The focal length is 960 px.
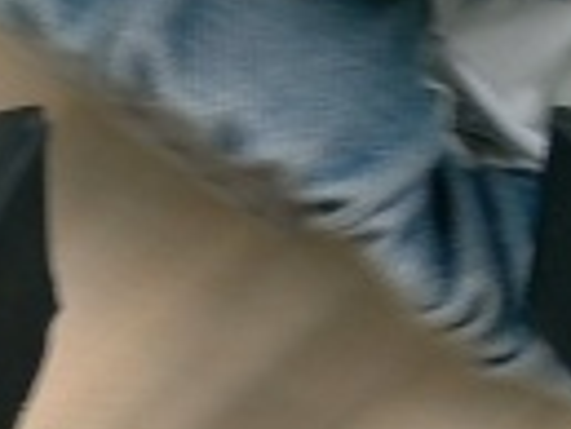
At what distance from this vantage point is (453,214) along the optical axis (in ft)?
0.370

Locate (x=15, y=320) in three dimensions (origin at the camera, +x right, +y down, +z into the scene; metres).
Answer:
(-0.025, 0.010, 0.086)

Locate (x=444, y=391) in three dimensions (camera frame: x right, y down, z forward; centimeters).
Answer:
(2.2, 2.5, 13.9)

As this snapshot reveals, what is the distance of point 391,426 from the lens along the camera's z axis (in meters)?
0.136

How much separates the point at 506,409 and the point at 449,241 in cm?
3.7

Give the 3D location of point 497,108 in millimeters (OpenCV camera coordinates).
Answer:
(25, -13, 115)

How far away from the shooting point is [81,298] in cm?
13.6

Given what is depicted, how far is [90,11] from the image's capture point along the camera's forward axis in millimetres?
99

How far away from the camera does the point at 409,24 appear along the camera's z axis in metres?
0.111

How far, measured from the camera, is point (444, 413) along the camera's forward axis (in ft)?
0.452

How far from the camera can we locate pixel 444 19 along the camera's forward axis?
11.3cm

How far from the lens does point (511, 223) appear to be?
0.116m

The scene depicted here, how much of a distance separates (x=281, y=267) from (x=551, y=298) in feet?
0.169

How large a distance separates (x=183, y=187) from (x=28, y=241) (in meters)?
0.054

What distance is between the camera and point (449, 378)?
0.139m
